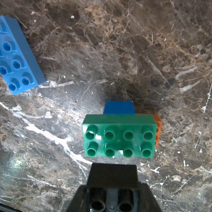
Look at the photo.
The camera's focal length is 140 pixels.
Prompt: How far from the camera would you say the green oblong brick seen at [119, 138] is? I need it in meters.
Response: 0.123

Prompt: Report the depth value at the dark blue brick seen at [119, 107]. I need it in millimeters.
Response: 155

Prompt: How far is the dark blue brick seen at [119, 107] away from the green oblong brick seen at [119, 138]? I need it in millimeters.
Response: 41

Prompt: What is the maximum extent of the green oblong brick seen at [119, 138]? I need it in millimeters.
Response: 62

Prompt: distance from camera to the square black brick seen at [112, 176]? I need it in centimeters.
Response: 9.1

